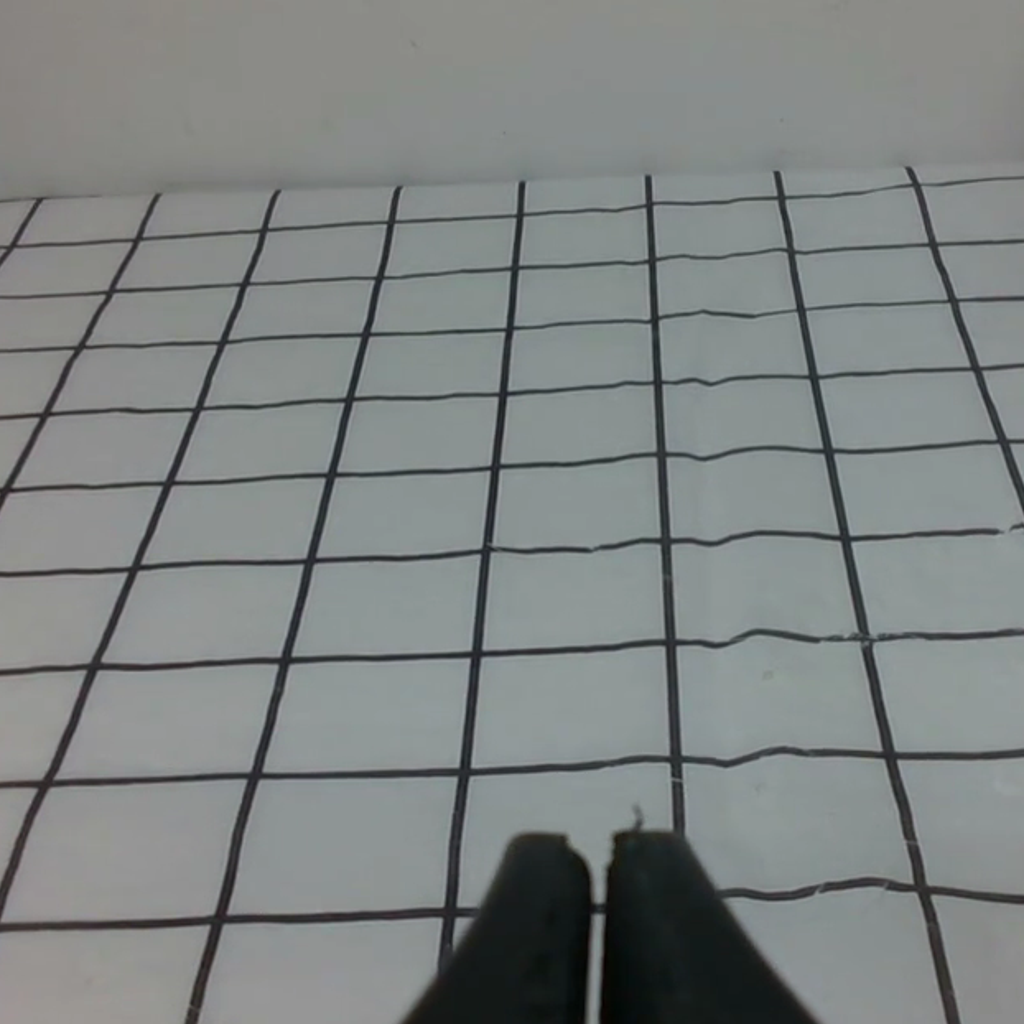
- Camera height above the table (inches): 9.3
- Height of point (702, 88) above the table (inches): 1.3
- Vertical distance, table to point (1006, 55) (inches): 1.6
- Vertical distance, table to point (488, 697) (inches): 0.0
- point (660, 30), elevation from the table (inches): 2.1
